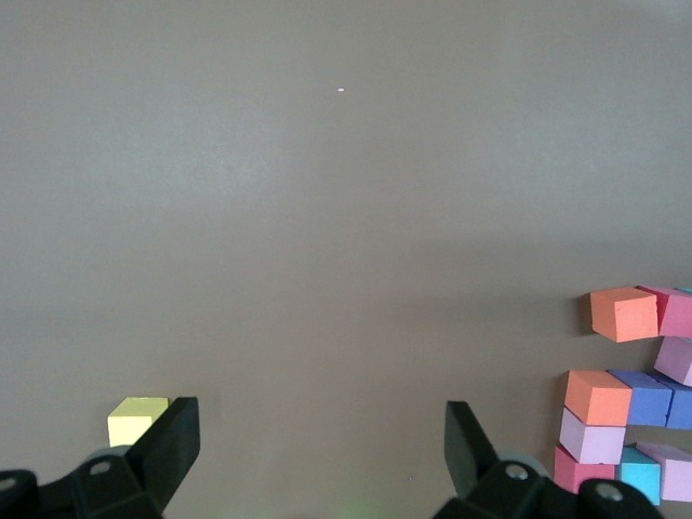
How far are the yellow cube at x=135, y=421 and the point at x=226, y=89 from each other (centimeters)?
48.6 cm or so.

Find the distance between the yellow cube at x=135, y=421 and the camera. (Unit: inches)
The camera is 23.4 in from the yellow cube at x=135, y=421.

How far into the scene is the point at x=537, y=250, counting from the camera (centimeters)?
I'd say 62.6 cm.

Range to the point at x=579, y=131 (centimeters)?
That's 59.9 cm.

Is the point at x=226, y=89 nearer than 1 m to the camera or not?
Yep

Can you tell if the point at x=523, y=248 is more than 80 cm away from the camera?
Nope

